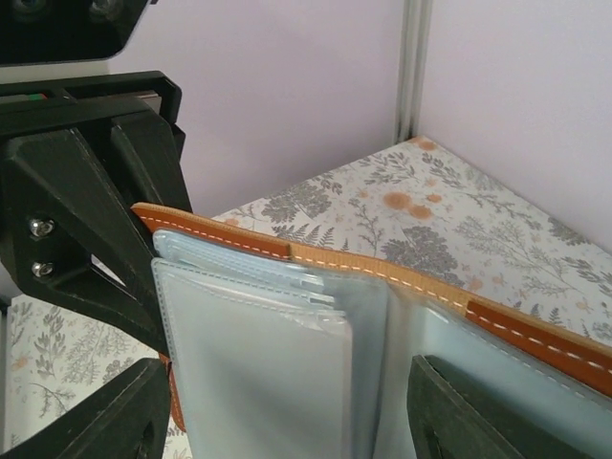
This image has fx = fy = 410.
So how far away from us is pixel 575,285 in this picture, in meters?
0.494 m
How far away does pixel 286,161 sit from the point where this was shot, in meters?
0.688 m
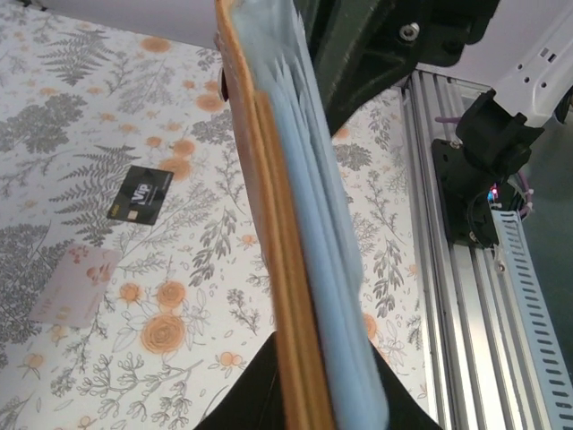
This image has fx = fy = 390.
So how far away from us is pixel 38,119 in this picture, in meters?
0.522 m
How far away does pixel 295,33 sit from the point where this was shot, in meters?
0.099 m
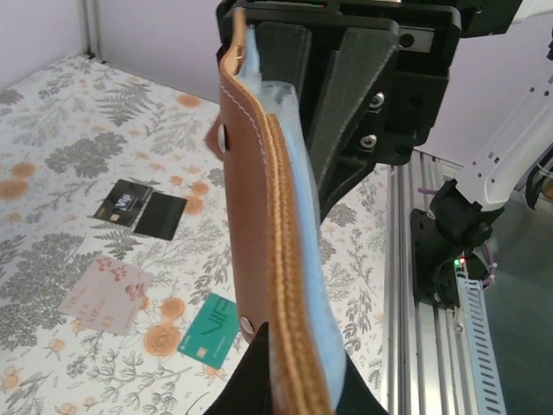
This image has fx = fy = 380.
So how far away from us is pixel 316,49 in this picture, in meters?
0.148 m
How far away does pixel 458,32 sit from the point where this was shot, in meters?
0.145 m
